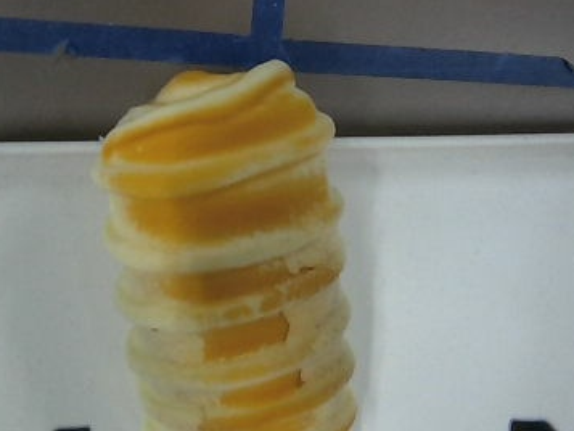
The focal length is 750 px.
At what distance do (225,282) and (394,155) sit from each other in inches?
3.30

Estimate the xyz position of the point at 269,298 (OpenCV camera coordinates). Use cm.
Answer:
(-0.5, 2.2, 19.8)

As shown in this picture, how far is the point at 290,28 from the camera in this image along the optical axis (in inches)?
9.10

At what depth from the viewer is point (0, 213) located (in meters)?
0.222

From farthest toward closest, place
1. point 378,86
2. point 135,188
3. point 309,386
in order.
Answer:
point 378,86
point 309,386
point 135,188

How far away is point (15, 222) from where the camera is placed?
22.4cm

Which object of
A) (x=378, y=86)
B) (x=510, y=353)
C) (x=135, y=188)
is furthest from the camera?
(x=510, y=353)

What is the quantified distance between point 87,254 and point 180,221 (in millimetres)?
60

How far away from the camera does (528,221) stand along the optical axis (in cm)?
26.5

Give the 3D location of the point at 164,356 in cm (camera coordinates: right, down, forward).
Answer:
(-3.3, 3.8, 20.3)

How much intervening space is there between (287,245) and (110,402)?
0.094m

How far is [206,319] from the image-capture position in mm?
195

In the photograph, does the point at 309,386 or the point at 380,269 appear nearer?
the point at 309,386

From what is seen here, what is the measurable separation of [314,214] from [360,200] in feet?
0.173

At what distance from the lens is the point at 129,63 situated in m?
0.222

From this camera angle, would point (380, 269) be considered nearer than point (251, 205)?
No

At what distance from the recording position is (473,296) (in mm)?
268

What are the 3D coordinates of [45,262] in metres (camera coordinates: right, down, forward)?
(-0.075, 0.015, 0.229)

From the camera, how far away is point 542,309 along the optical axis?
0.275 metres

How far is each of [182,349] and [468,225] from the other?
0.113 meters

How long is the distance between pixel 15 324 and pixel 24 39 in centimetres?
8.8

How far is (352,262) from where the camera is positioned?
25.4 centimetres

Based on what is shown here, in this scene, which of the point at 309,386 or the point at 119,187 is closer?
the point at 119,187
